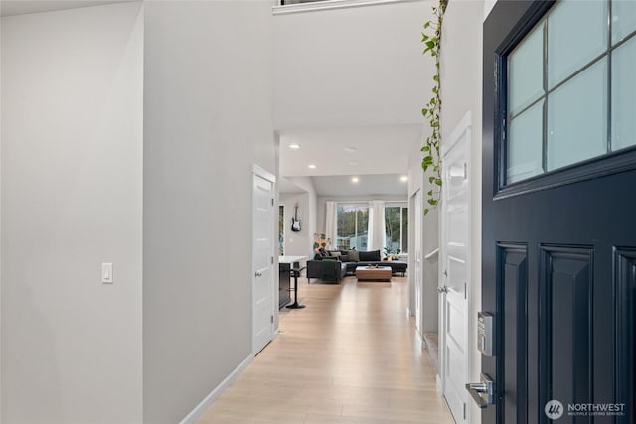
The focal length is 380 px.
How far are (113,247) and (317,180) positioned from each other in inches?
396

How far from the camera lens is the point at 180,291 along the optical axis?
8.17 feet

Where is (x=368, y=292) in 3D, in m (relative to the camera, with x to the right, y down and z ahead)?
(1.12, 1.79, 8.35)

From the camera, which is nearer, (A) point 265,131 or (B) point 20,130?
(B) point 20,130

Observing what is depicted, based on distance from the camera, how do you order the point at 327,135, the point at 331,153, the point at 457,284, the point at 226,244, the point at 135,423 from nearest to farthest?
the point at 135,423
the point at 457,284
the point at 226,244
the point at 327,135
the point at 331,153

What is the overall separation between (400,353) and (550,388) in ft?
12.3

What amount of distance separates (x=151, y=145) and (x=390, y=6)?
3.31 meters

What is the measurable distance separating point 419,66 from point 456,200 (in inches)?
91.9

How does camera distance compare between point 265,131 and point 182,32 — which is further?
point 265,131

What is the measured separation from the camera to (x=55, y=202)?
217cm

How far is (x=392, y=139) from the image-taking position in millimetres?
5309

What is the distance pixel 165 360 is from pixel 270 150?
9.29 feet

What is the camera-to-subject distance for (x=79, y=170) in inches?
84.1

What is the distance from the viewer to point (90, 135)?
2133 mm

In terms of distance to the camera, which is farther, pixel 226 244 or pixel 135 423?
pixel 226 244

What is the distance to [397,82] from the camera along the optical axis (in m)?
4.30

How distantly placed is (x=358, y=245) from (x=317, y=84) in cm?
943

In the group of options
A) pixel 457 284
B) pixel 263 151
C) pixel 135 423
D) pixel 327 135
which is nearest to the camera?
pixel 135 423

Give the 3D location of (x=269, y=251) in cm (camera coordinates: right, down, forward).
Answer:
(-58, 48, 454)

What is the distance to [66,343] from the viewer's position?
213 cm

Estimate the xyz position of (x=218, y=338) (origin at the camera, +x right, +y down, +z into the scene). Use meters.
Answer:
(-0.81, 1.02, 3.04)

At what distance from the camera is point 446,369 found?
2887mm

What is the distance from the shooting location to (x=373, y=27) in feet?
14.0
